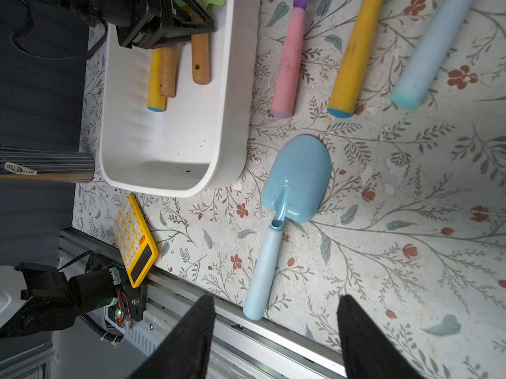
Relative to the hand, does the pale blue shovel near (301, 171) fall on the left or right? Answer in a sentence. Aligning the TCP with the pale blue shovel near (301, 171) requires a shift to the right.
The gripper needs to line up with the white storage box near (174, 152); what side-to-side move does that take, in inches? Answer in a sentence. Lining my fingers up with the white storage box near (174, 152) takes a sideways move of 6.6 inches to the left.
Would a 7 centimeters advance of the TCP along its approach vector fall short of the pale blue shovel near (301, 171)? yes
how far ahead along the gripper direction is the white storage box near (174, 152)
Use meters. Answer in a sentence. The approach-axis offset between the TCP and the white storage box near (174, 152) is 0.264 meters.
